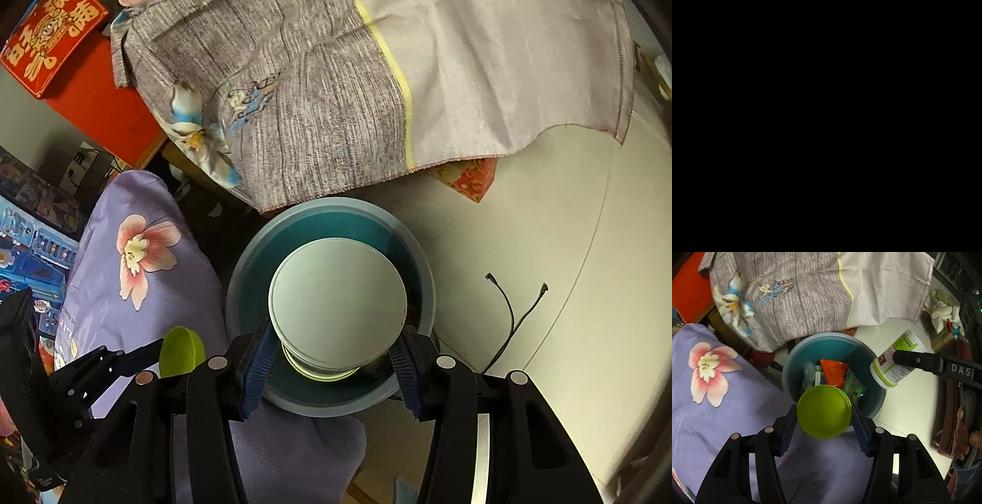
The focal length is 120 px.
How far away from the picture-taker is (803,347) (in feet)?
0.892

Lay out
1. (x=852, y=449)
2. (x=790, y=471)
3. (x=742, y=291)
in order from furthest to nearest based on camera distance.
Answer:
1. (x=742, y=291)
2. (x=852, y=449)
3. (x=790, y=471)

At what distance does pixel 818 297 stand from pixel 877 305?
0.787 feet

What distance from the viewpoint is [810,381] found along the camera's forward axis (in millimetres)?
334

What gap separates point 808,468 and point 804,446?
32mm

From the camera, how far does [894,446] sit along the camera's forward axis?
0.192 ft

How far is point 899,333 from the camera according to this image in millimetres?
967

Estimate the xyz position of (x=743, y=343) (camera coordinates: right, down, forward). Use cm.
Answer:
(-40.9, -17.9, 48.8)

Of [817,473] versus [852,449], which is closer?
[817,473]

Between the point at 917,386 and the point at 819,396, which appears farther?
the point at 917,386

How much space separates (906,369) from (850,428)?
0.139 meters

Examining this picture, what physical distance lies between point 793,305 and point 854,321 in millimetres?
227

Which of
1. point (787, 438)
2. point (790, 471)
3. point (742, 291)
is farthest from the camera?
point (742, 291)

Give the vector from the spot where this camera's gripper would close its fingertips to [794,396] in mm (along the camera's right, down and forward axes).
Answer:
(-63, 5, 117)

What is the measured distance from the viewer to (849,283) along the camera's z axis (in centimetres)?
30.9

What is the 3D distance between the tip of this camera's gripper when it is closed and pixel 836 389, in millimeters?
27

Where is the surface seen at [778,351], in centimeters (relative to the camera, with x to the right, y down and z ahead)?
(-30.3, -17.6, 74.2)

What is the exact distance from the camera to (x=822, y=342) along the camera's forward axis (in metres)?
0.296

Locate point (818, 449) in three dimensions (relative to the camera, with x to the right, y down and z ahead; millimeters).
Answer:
(-6, 93, 134)

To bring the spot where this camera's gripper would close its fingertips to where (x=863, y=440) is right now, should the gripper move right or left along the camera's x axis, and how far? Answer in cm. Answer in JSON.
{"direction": "right", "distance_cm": 2.9}

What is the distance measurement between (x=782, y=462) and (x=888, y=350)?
214 millimetres

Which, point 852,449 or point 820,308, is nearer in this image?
point 852,449

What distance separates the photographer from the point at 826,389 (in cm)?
12.5

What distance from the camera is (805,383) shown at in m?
0.338

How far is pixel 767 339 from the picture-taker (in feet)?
1.341

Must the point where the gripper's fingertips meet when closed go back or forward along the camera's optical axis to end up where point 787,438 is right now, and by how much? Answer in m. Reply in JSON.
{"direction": "back", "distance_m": 0.052}

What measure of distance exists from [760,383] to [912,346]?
22.3cm
